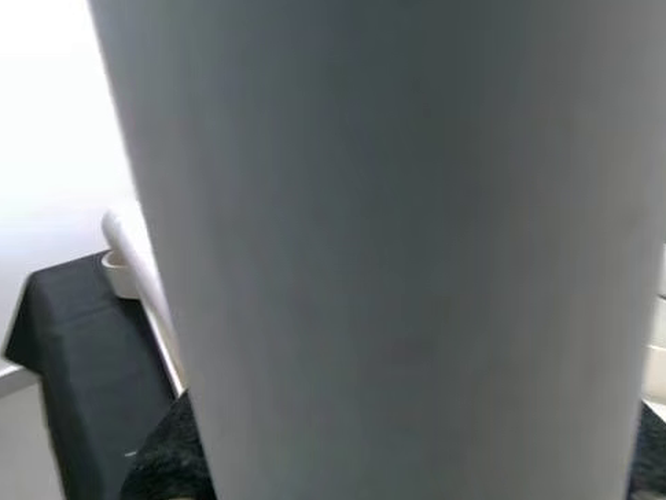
Along the viewing direction, how far away is the spot at pixel (339, 150), in meters? Roughly is fine.
=> 0.05 metres.
What's the distance to the spot at pixel (485, 44) from the camera position, in meters? Roughly is fine.
=> 0.04 metres.
What depth does the camera see the spot at pixel (360, 499) at, in meters? Roughly is fine.
=> 0.06 metres.
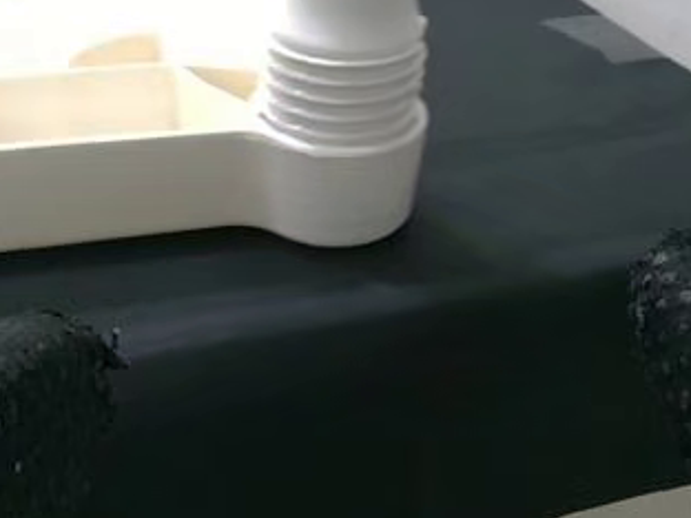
Along the viewing direction, how far away is the spot at pixel (16, 224), in meters? Roughly is fine.
=> 0.25 metres.
What's the distance to the spot at pixel (370, 388) from the camera position, in meters? Roughly is fine.
=> 0.25 metres.
What depth does the camera see the spot at pixel (218, 182) at, in meters? Roughly is fine.
=> 0.26 metres.
